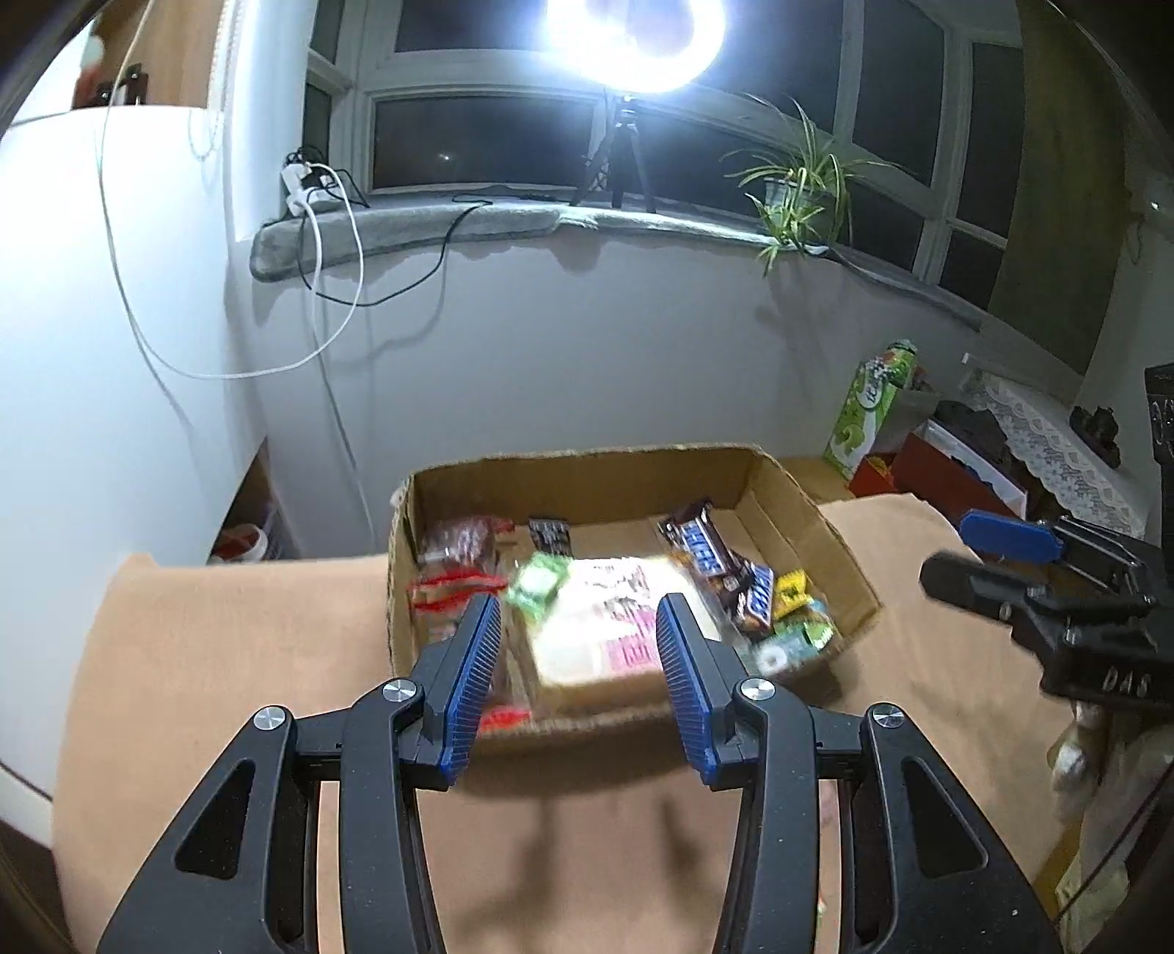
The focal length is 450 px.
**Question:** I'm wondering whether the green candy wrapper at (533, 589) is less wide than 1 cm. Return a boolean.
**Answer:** False

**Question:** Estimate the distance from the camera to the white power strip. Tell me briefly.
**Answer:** Roughly 51 cm from the viewpoint.

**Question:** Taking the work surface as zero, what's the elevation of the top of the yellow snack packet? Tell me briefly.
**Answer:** It reaches 3 cm.

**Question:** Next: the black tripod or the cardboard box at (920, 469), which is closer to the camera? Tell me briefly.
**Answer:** The black tripod is nearer.

